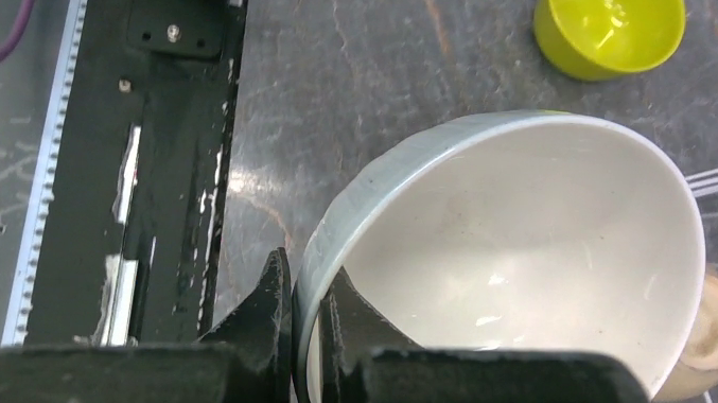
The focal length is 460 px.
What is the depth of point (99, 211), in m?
0.319
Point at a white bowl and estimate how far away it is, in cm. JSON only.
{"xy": [511, 233], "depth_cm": 16.5}
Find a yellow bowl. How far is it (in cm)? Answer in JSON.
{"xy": [611, 3], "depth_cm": 38.7}
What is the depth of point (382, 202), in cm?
10.1
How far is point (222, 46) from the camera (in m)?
0.353
